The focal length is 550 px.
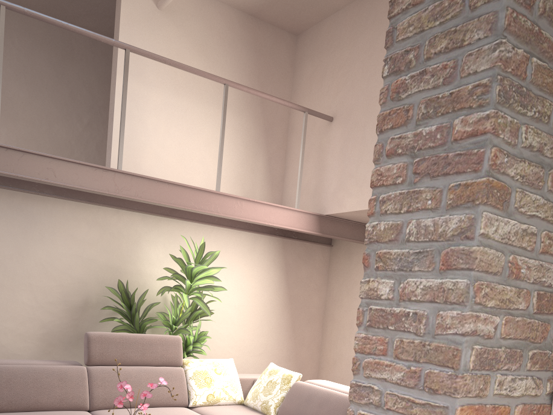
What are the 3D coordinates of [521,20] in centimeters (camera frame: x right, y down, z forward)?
(57, -42, 140)

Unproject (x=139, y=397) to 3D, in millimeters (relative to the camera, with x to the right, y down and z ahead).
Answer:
(-1073, 1440, 4071)

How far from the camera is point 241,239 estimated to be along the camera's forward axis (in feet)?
19.6

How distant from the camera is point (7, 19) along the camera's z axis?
6764 millimetres

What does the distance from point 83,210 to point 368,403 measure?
4199 mm

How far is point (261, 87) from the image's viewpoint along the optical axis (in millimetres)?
6407

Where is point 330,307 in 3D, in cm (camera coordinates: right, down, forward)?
(64, 116, 641)

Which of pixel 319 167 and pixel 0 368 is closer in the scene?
pixel 0 368

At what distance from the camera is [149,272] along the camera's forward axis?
17.7ft

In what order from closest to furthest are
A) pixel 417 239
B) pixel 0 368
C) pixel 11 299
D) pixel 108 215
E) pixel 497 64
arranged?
pixel 497 64, pixel 417 239, pixel 0 368, pixel 11 299, pixel 108 215

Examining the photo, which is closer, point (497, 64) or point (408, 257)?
point (497, 64)

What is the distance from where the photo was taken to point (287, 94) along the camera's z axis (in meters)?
6.59

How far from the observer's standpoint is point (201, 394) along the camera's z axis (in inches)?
170

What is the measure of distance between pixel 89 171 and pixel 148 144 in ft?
3.95

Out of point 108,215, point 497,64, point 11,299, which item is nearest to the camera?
point 497,64

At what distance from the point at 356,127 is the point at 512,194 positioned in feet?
13.8

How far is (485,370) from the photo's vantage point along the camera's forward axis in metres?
1.28

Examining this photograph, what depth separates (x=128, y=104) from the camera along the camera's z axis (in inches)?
220

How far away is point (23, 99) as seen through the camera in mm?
6734

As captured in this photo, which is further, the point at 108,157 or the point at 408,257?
the point at 108,157

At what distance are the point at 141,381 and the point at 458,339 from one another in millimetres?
3417

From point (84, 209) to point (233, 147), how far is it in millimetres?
1748

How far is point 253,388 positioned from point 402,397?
3324 mm
